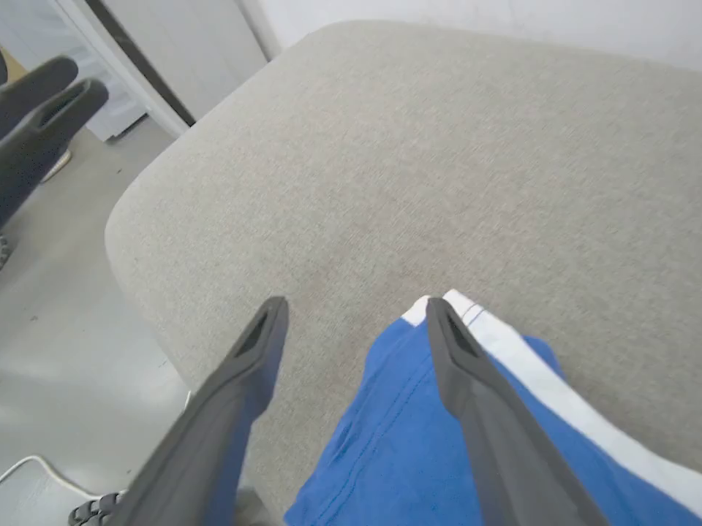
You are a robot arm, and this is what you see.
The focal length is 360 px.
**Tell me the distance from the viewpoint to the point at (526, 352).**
About 157 mm.

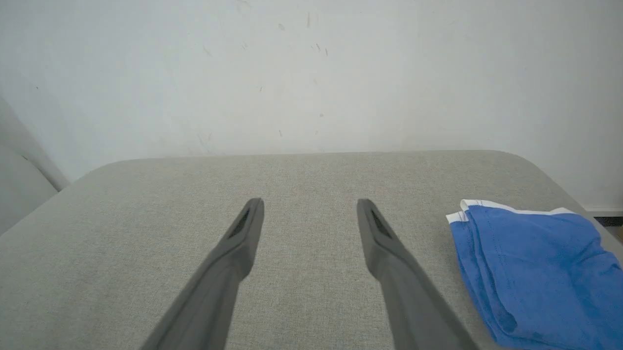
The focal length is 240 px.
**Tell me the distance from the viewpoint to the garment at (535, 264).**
About 239 mm.

